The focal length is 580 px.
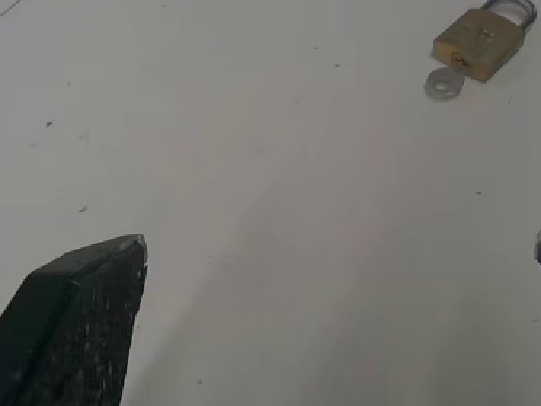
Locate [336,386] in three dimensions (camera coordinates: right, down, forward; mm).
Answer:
(17, 47, 147)

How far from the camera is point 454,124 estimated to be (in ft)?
0.623

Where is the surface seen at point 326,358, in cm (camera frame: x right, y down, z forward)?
(1.5, 4.2, 15.3)

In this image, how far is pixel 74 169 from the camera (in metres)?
0.203

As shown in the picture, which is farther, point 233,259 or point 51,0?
point 51,0

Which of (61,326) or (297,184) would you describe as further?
(297,184)

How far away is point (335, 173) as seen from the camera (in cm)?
18.6

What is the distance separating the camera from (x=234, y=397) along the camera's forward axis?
15.0 centimetres

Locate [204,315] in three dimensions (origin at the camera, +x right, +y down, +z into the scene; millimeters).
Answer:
(-19, 32, 166)

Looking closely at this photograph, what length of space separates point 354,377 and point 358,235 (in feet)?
0.143

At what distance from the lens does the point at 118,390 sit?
91mm

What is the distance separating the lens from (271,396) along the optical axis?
0.149 meters

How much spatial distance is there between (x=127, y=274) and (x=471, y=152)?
12.6cm

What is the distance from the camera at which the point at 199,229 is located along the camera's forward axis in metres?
0.182

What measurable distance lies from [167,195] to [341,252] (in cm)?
6.1

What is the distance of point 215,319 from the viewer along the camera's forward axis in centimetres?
16.4

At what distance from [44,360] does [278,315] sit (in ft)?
0.336

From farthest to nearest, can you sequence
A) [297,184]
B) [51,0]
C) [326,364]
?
[51,0] → [297,184] → [326,364]

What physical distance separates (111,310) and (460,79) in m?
0.157

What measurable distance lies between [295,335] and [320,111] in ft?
0.270

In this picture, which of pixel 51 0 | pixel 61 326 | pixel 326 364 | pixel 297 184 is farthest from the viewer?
pixel 51 0

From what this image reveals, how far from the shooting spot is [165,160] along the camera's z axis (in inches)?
7.85
